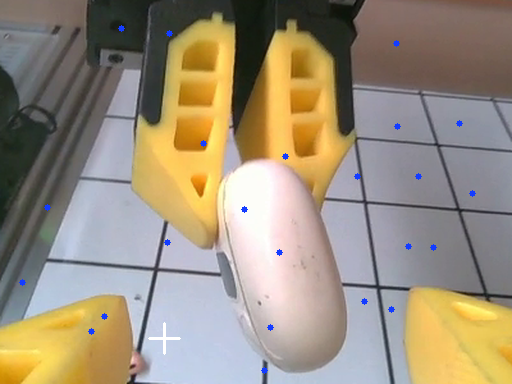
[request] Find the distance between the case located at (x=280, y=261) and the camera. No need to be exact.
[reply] 4 in
